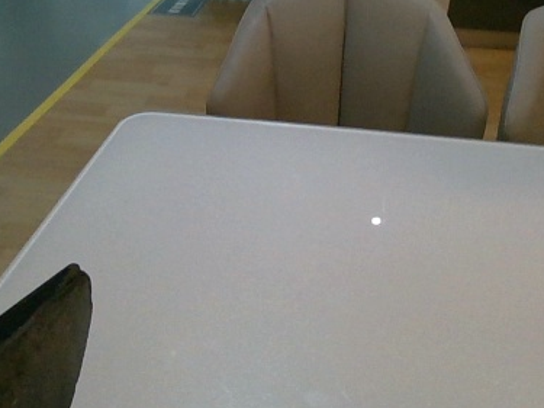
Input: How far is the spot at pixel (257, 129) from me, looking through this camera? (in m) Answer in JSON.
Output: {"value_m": 0.873}
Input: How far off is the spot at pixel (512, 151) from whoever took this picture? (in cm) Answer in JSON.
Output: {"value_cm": 84.5}
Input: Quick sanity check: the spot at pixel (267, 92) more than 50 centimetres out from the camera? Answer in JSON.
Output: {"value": true}
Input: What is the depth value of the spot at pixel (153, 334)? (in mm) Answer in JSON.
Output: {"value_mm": 526}
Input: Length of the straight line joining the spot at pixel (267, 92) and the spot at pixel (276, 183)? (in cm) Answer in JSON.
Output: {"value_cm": 24.4}
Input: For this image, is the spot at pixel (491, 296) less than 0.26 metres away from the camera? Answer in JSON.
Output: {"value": false}
